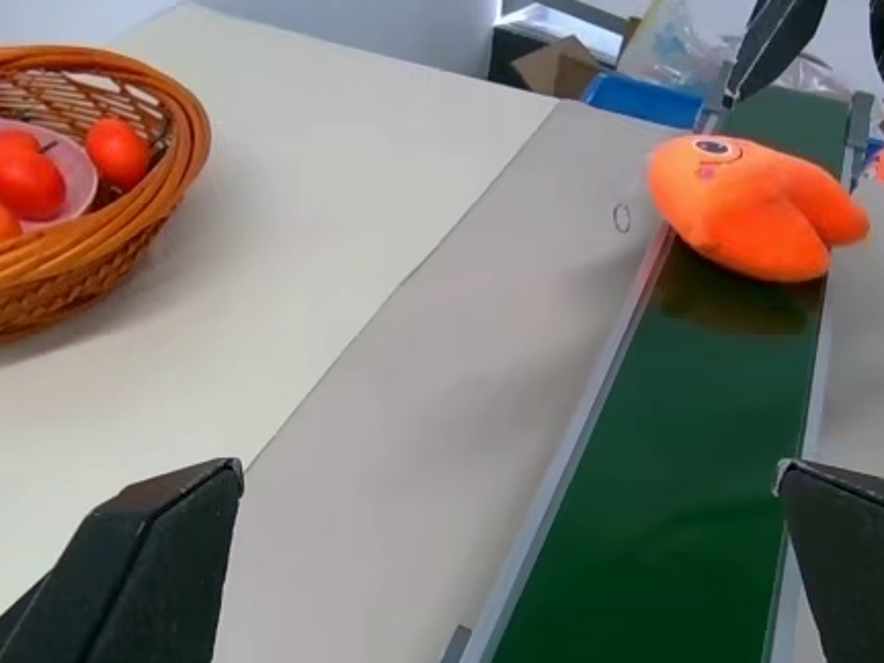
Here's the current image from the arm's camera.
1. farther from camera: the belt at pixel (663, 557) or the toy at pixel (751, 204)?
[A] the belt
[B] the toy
[B] the toy
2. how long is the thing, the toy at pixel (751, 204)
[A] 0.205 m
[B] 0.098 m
[B] 0.098 m
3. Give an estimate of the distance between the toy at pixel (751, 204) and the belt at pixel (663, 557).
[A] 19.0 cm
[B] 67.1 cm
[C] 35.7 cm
[A] 19.0 cm
